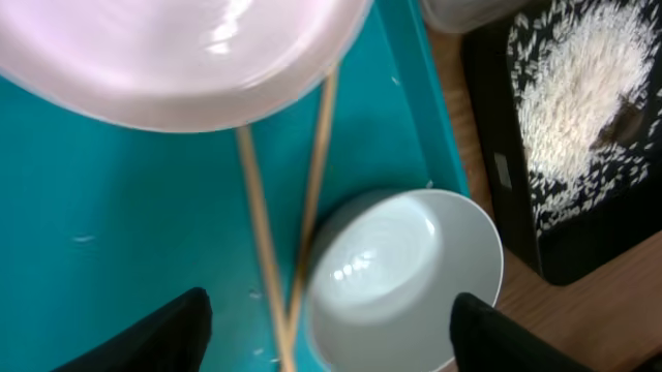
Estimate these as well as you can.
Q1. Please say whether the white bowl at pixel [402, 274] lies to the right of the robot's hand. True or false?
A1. true

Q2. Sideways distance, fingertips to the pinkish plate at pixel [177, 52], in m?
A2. For the pinkish plate at pixel [177, 52]: 0.070 meters left.

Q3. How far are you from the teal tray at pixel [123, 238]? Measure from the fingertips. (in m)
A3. My estimate: 0.130 meters.

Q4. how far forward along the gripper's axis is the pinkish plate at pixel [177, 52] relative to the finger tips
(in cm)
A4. About 9.4 centimeters.

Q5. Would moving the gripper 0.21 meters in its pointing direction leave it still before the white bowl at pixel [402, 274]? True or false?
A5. false

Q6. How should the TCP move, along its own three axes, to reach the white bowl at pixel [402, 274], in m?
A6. The hand-frame displacement from the fingertips to the white bowl at pixel [402, 274] is 0.048 meters right, 0.080 meters down and 0.106 meters forward.

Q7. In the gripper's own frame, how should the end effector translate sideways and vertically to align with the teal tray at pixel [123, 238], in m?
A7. Aligning the claw with the teal tray at pixel [123, 238] in the gripper's own frame takes 0.106 meters left and 0.026 meters down.

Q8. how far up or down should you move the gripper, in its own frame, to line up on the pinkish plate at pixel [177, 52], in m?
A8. The up/down move of the end effector in its own frame that lines it up with the pinkish plate at pixel [177, 52] is 0.060 meters up.

